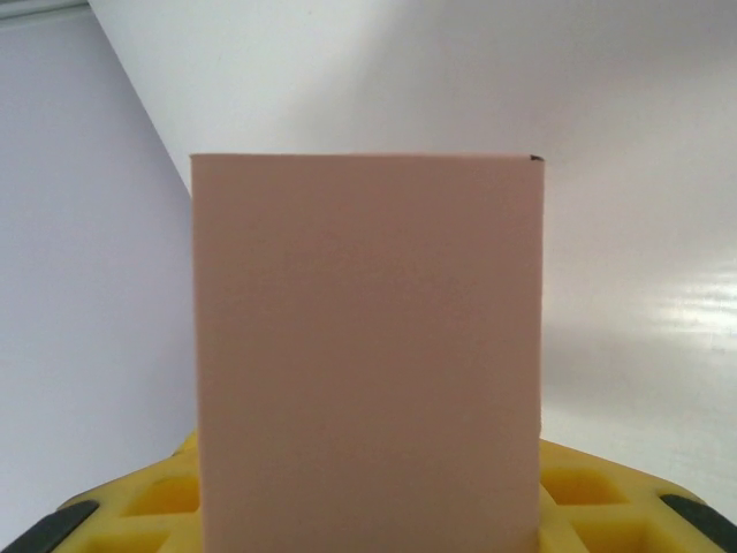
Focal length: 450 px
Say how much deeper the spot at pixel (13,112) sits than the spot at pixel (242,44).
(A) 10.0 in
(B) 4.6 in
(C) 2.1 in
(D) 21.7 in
(A) 10.0 in
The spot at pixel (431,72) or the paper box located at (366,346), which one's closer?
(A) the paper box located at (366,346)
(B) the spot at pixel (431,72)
(A) the paper box located at (366,346)
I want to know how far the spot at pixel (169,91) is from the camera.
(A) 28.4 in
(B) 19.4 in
(B) 19.4 in
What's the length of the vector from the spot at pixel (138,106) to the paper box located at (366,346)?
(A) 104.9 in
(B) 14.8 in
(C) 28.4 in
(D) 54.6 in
(C) 28.4 in
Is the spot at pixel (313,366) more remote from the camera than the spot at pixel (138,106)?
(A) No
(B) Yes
(A) No
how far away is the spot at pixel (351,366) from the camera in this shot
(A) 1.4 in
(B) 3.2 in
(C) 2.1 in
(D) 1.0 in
(C) 2.1 in
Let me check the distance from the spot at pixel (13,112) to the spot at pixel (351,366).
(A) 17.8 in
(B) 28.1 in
(B) 28.1 in
